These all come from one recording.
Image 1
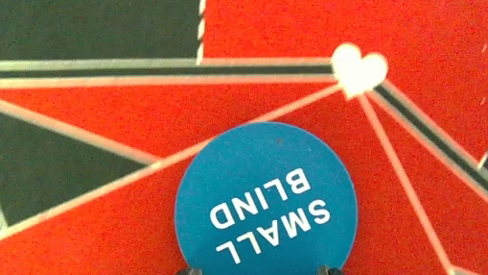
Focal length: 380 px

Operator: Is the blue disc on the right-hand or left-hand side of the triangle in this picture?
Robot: Right.
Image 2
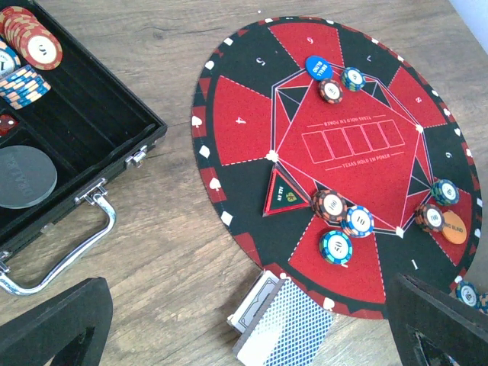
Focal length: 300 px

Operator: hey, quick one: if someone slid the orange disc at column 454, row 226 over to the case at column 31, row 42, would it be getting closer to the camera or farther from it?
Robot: Closer.
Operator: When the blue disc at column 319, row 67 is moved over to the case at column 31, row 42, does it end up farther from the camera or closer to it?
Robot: Closer.
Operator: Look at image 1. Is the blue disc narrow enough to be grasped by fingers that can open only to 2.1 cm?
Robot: No.
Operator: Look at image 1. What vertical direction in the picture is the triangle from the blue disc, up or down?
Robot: Up.
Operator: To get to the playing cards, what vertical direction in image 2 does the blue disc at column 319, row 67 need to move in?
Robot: Down.
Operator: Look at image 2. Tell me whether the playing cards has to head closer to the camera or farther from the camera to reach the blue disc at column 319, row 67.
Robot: Farther.
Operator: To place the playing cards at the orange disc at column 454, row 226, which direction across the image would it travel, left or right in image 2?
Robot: Right.
